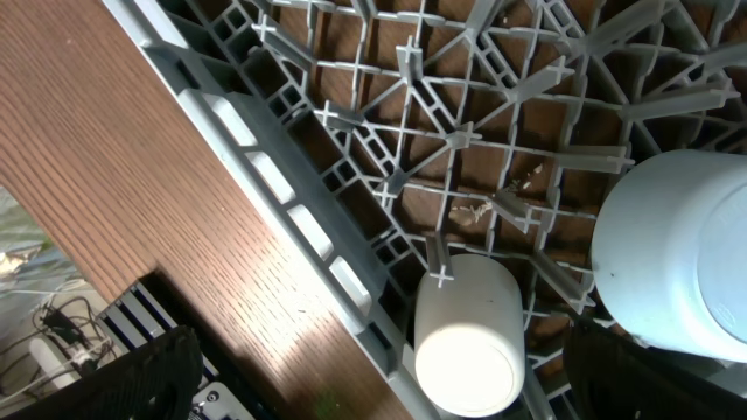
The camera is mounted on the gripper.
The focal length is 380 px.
In end-effector coordinates, the vertical delta from the gripper's pointing axis to the grey dish rack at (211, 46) is 2 inches up.
The left/right gap between the gripper fingers and the grey dish rack measures 5 inches to the left.
In the pointing direction, the distance still to close between the jaws and the grey dish rack is 9 inches.
